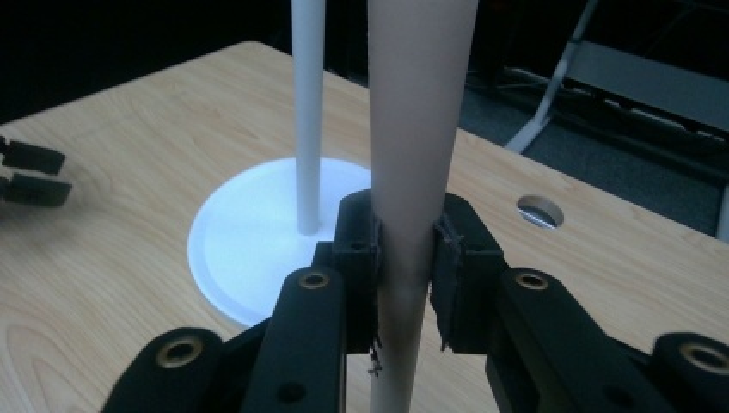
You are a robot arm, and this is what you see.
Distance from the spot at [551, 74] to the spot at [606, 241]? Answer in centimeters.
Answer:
Around 186.4 centimeters, point to point.
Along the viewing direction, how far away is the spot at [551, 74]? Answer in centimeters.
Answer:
It's roughly 194.0 centimeters from the lens.
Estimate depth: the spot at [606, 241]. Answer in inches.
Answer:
Approximately 15.1 inches.
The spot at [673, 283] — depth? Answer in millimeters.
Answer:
Approximately 351 millimeters.
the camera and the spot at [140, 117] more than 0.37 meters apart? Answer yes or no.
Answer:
Yes
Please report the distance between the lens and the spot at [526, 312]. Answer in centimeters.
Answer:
Somewhere near 6.2 centimeters.
